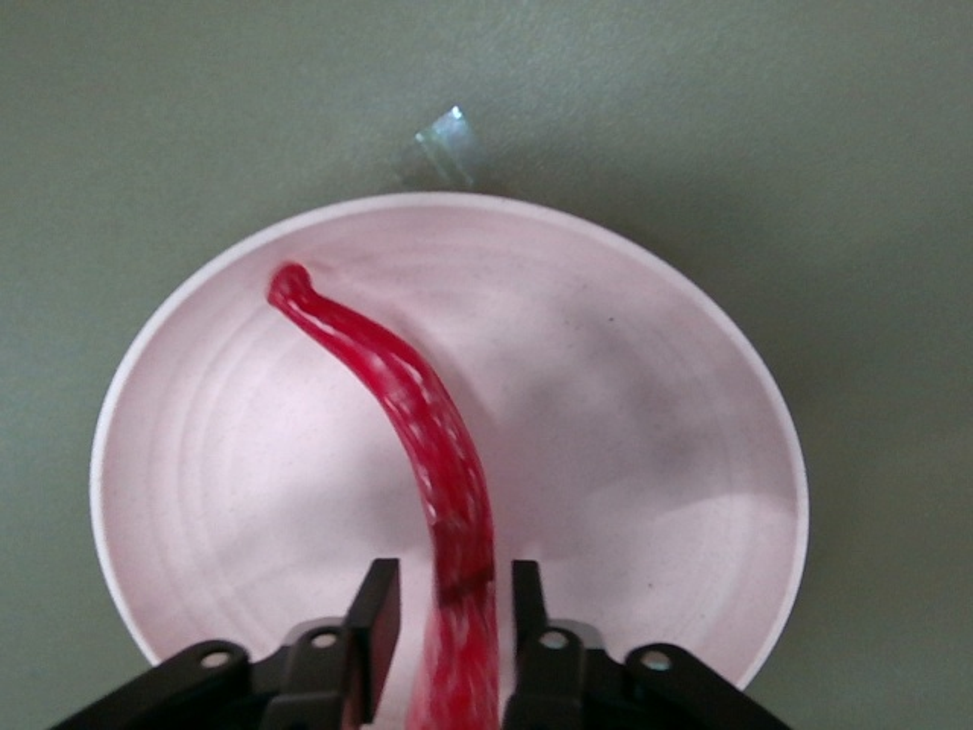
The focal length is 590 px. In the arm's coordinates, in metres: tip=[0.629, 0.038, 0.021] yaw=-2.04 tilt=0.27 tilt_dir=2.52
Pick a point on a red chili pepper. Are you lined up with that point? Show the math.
Red chili pepper: pixel (453, 692)
Spot straight below the gripper: (456, 575)
Error right in the picture ≈ -0.001 m
Error up in the picture ≈ -0.034 m
Picture right, in the arm's axes = (cos(yaw), sin(yaw)) = (cos(-2.04), sin(-2.04)) = (-0.452, -0.892)
Picture up, in the arm's axes = (-sin(yaw), cos(yaw)) = (0.892, -0.452)
Move = error right * picture right + error up * picture up = -0.001 * (-0.452, -0.892) + (-0.034) * (0.892, -0.452) = (-0.030, 0.016) m
Target = tip + move = (0.629, 0.038) + (-0.030, 0.016) = (0.599, 0.054) m
Length of the move = sqrt((-0.030)^2 + 0.016^2) = 0.034 m
Lined up (within 0.02 m)? 0.034 >= 0.02, so no
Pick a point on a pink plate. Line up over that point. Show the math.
Pink plate: pixel (630, 425)
Spot straight below the gripper: (456, 575)
Error right in the picture ≈ 0.051 m
Error up in the picture ≈ 0.039 m
Picture right, in the arm's axes = (cos(yaw), sin(yaw)) = (cos(-2.04), sin(-2.04)) = (-0.452, -0.892)
Picture up, in the arm's axes = (-sin(yaw), cos(yaw)) = (0.892, -0.452)
Move = error right * picture right + error up * picture up = 0.051 * (-0.452, -0.892) + 0.039 * (0.892, -0.452) = (0.012, -0.063) m
Target = tip + move = (0.629, 0.038) + (0.012, -0.063) = (0.641, -0.025) m
Length of the move = sqrt(0.012^2 + (-0.063)^2) = 0.064 m
Lined up before moving (within 0.02 m)? 0.064 >= 0.02, so no
